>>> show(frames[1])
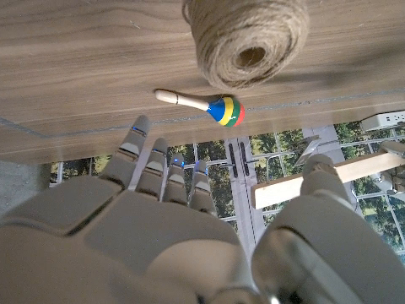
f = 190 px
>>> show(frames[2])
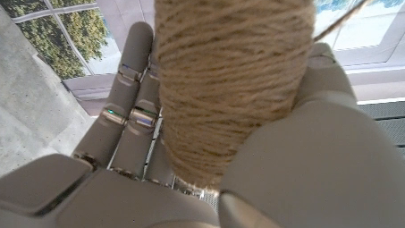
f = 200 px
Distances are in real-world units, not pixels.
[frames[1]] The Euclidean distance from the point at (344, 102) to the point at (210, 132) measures 40.1 cm.
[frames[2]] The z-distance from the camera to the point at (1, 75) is 51.5 cm.
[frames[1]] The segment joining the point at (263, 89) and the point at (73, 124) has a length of 41.7 cm.
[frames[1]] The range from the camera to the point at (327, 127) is 79.4 cm.
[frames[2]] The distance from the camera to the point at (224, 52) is 6.8 cm.
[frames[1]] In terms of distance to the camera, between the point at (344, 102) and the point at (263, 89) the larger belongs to the point at (344, 102).
